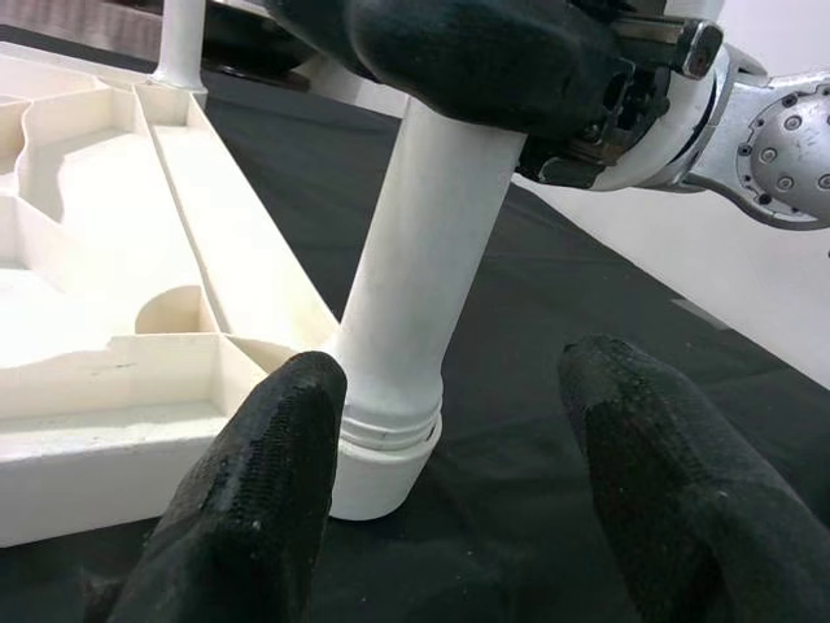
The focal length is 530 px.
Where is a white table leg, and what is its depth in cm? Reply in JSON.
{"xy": [450, 168], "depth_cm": 15.0}
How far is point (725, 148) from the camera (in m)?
0.214
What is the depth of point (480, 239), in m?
0.169
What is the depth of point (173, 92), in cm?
47.3
